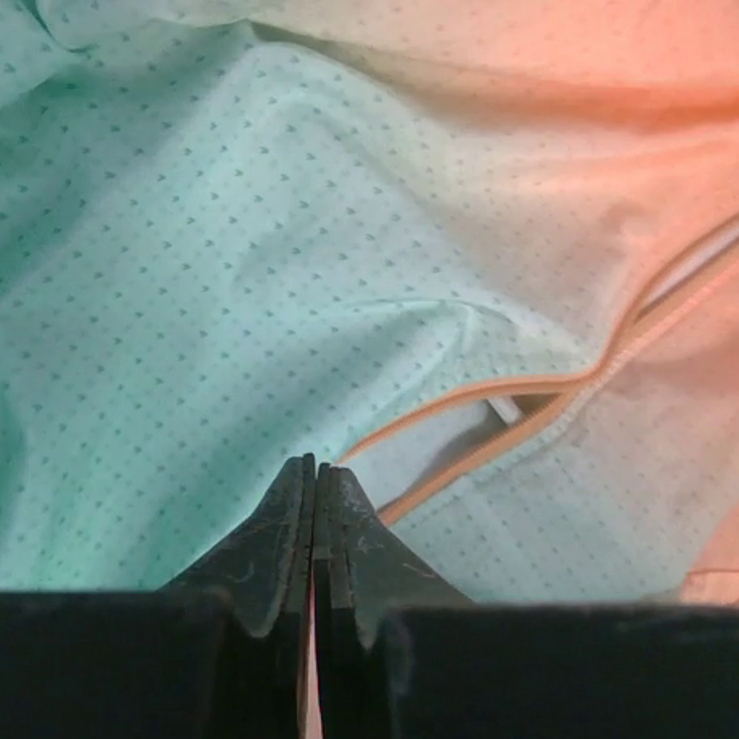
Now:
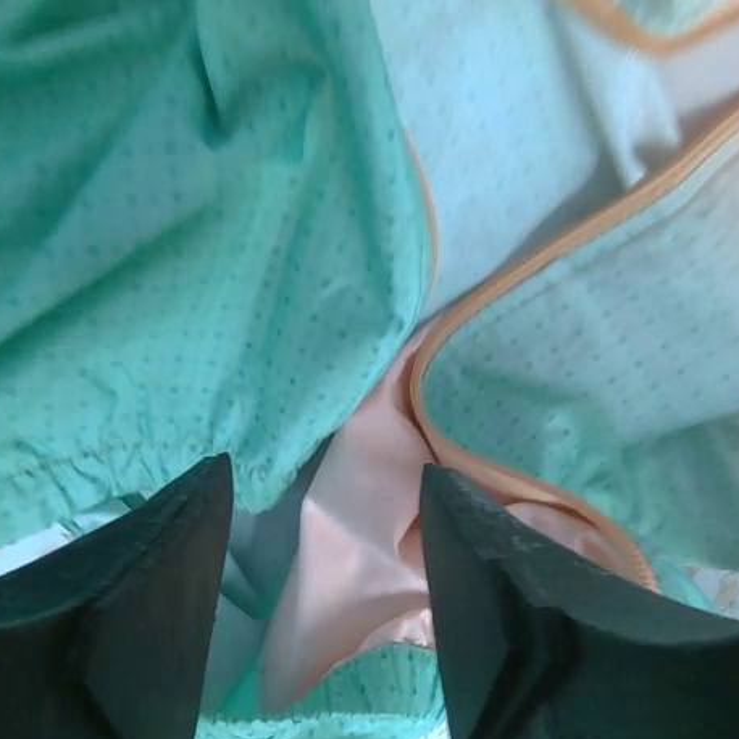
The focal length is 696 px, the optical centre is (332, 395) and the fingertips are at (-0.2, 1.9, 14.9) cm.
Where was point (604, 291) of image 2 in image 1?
[501, 504]
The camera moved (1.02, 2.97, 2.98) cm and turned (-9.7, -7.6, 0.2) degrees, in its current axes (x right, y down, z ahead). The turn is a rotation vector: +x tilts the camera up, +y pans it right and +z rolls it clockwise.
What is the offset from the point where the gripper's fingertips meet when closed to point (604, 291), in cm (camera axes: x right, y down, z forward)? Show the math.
Same point in image 1: (501, 504)
Lens distortion: small
Corrected for the turn = (501, 504) rotated by (9.7, 7.6, -0.2) degrees = (600, 386)
Disparity in y = 386 − 291 = 95 px
Pixels from centre = 386 − 395 = -9 px
Depth = (focal length × move down − pixels from centre × move ahead) ÷ disparity = (696 × 2.97 − (-9) × 2.98) ÷ 95 = (2067.12 − (-26.82)) ÷ 95 = 2093.94 ÷ 95 = 22.0 cm
Right of the camera = (x − centre x) × depth ÷ focal length = (604 − 332) × 22.0 ÷ 696 = 8.6 cm
Down from the camera = (y − centre y) × depth ÷ focal length = (291 − 395) × 22.0 ÷ 696 = -3.3 cm
Offset = (right, down, depth) − fingertips = (8.6, -3.3, 22.0) − (-0.2, 1.9, 14.9) = (8.8, -5.2, 7.1) cm
Would the fingertips close on that exact spot? no
